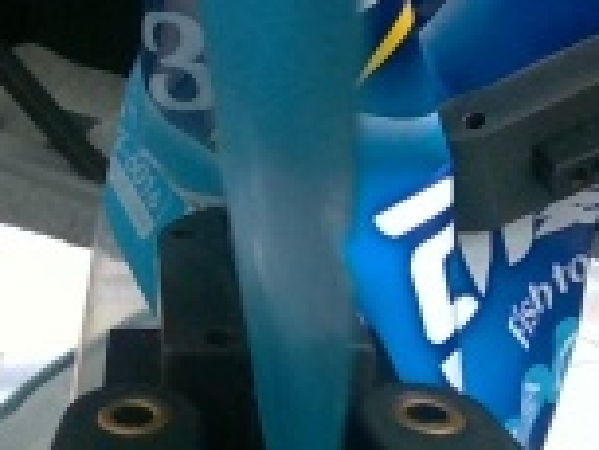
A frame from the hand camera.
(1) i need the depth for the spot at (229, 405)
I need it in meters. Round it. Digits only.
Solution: 0.08
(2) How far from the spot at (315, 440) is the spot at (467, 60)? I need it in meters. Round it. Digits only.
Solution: 0.10
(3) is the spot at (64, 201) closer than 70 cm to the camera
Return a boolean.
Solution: false
